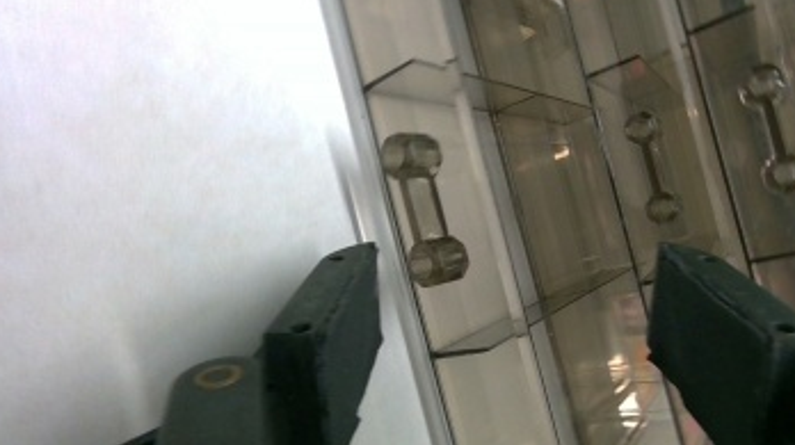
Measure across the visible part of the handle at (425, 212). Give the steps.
True size ≈ 3.4 cm
Edges: (406, 134), (443, 282)
Size in pixels = √((443 - 406)² + (282 - 134)²) = 153 px
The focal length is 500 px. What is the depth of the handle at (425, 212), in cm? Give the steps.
Depth = focal length · true size / size in pixels = 500 · 3.4 / 153 = 11.1 cm
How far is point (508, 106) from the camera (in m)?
0.18
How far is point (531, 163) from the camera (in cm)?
17.8
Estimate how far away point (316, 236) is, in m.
0.11
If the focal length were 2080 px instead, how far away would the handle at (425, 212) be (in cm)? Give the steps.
Depth = focal length · true size / size in pixels = 2080 · 3.4 / 153 = 46.2 cm
